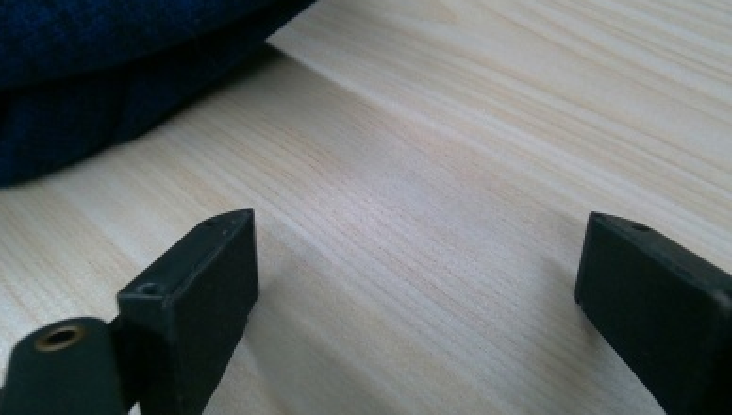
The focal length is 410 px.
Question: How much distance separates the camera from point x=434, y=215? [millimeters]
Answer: 117mm

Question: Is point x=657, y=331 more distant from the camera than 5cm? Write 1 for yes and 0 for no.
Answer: 1

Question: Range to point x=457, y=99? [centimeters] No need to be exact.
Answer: 14cm

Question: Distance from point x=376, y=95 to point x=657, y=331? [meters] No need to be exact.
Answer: 0.10m

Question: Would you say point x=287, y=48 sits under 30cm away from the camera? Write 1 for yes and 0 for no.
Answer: 1

